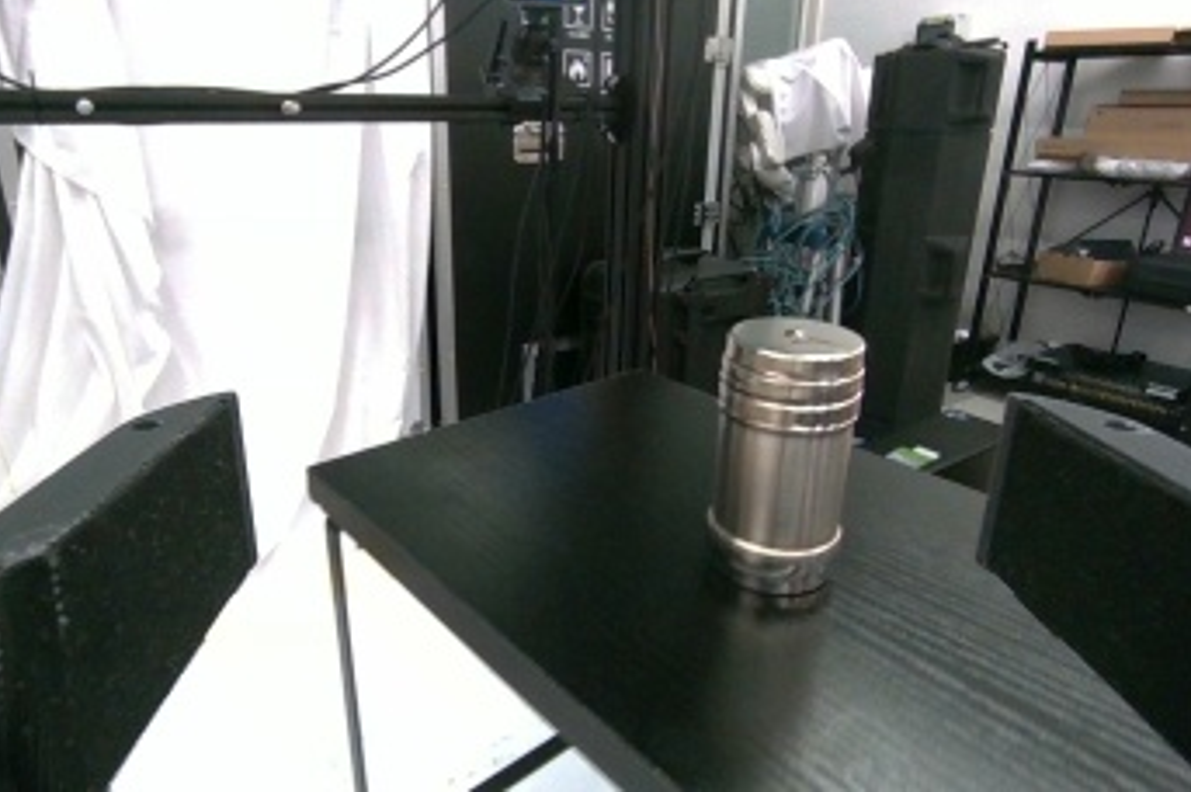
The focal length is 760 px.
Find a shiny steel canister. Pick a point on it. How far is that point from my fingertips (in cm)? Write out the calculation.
Where the fingertips would meet: at (604, 417), depth ≈ 11.2 cm
Shiny steel canister: at (793, 359), depth ≈ 21.0 cm
Forward = object depth - fingertip depth = 21.0 - 11.2 = 9.8 cm
Right of the fingertips ≈ 6.0 cm
Down from the fingertips ≈ -1.0 cm
Total distance = √(forward² + right² + down²) = √(9.8² + 6.0² + (-1.0)²) = 11.5 cm
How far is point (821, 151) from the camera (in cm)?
254.2
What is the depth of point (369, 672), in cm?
50.8
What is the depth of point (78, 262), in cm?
145.4
